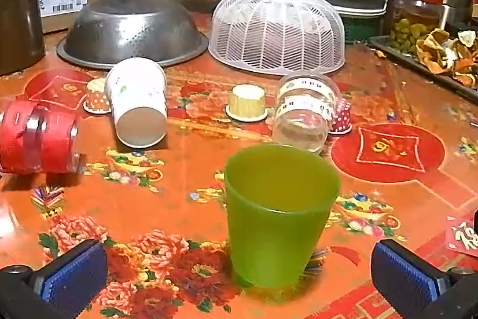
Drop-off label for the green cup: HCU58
- Would you mind estimating how wide the white paper cup @ 138,101 is?
- approx. 5.7 cm
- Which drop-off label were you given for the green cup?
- The drop-off label for the green cup is HCU58.
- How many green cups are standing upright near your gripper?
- There is one green cup standing upright near my gripper.
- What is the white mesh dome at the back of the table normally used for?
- It is normally used to cover food and keep insects off it.
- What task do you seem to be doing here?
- I seem to be about to pick up or move a cup on the table.
